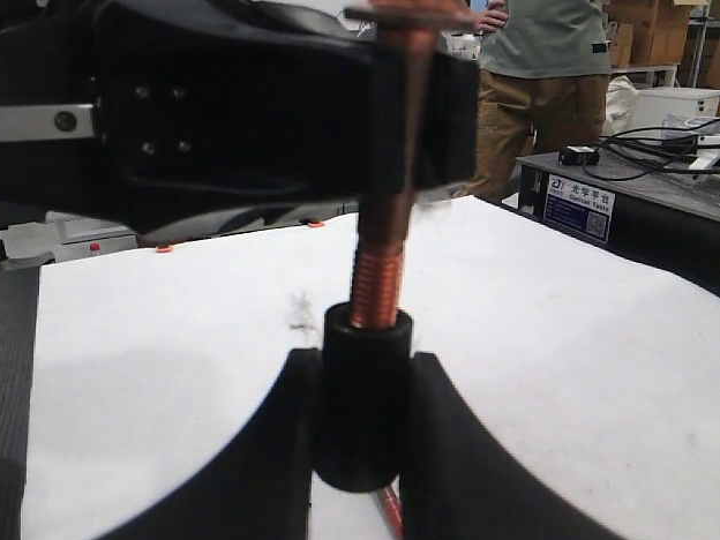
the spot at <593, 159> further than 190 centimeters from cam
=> no
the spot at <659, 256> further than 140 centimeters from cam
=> no
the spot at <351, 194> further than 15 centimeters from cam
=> no
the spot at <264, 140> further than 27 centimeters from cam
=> no
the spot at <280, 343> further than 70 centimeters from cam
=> no
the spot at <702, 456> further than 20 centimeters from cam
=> yes
